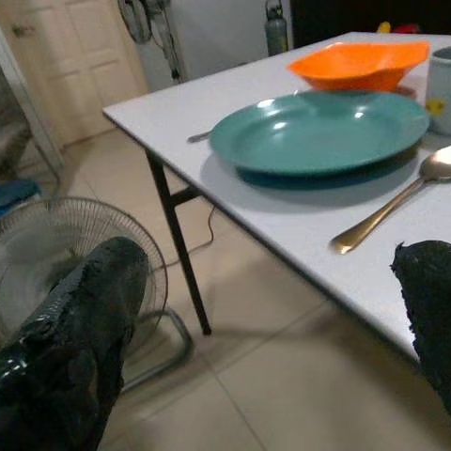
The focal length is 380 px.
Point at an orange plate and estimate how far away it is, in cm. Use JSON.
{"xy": [342, 66], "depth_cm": 58.7}
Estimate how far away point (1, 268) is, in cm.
84.6
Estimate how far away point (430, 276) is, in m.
0.08
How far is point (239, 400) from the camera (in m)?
0.93
